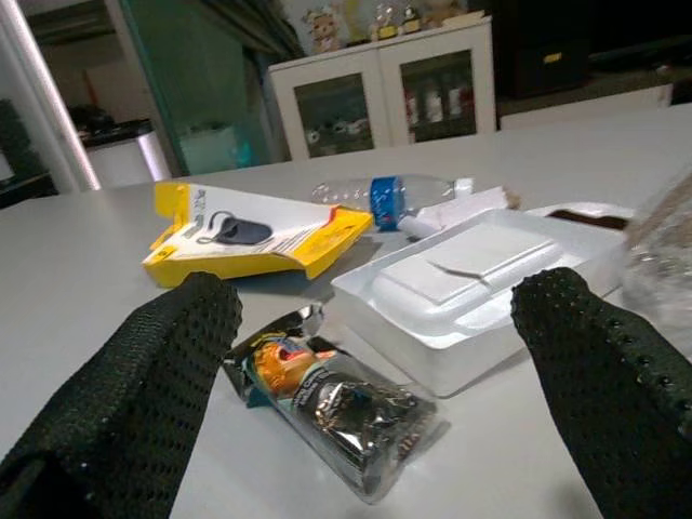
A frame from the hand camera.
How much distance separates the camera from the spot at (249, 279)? 37.5 centimetres
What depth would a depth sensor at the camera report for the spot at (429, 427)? 19.7 centimetres
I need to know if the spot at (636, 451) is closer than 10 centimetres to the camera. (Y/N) Y
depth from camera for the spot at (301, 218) 37.7 centimetres
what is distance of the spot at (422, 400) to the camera 19.3 centimetres
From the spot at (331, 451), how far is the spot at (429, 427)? 5.1 centimetres
